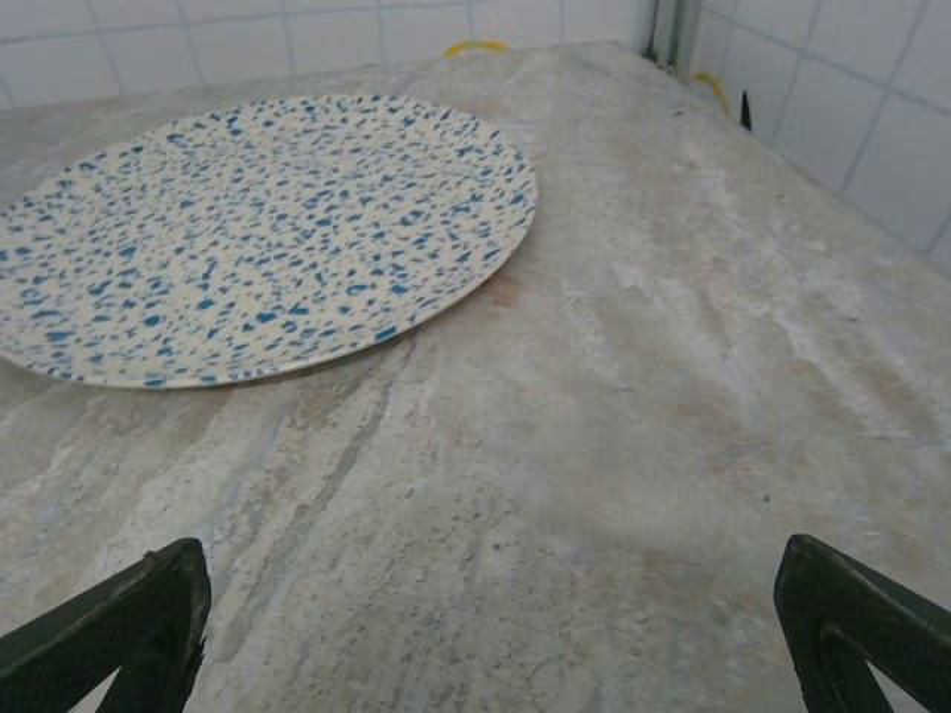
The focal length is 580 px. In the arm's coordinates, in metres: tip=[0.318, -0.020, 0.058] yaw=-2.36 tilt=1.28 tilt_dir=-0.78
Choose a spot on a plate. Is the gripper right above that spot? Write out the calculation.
Plate: at (254, 229)
Spot straight below the gripper: (502, 679)
Gap right in the image ≈ -0.110 m
Gap up in the image ≈ 0.188 m
Image right, in the arm's axes = (cos(yaw), sin(yaw)) = (cos(-2.36), sin(-2.36)) = (-0.710, -0.704)
Image up, in the arm's axes = (-sin(yaw), cos(yaw)) = (0.704, -0.710)
Move = gap right × image right + gap up × image up = -0.110 × (-0.710, -0.704) + 0.188 × (0.704, -0.710) = (0.210, -0.056) m
Goal = tip + move = (0.318, -0.020) + (0.210, -0.056) = (0.528, -0.076) m
Length of the move = √(0.210² + (-0.056)²) = 0.217 m
Lined up (within 0.02 m)? 0.217 ≥ 0.02, so no
